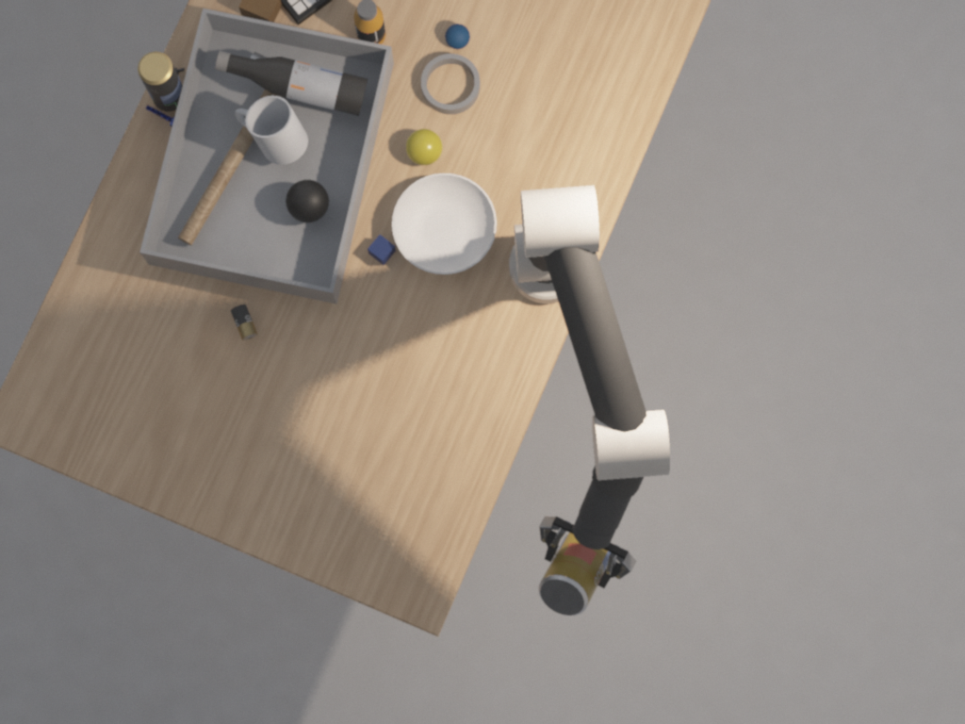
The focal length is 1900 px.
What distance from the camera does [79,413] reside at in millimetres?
2902

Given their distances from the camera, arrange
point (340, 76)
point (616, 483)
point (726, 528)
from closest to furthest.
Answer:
1. point (616, 483)
2. point (340, 76)
3. point (726, 528)

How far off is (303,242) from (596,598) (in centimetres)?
113.1

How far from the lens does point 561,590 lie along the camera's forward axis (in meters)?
2.66

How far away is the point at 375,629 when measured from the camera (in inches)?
146.37

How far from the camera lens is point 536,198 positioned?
2430mm

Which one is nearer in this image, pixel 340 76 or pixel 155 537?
pixel 340 76

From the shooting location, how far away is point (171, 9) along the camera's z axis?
397.2 cm

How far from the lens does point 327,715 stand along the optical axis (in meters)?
3.69

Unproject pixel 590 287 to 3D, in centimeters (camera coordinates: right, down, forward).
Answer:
(13.9, -9.7, 245.0)

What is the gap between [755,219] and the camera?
387.5 cm

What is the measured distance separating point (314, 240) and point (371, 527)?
456 millimetres

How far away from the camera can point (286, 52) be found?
301.0 cm

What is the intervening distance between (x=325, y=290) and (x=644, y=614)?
1186 mm

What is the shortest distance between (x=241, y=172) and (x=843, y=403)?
1428mm

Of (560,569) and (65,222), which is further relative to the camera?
(65,222)

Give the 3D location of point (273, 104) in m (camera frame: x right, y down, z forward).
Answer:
(-0.320, -0.395, 2.912)
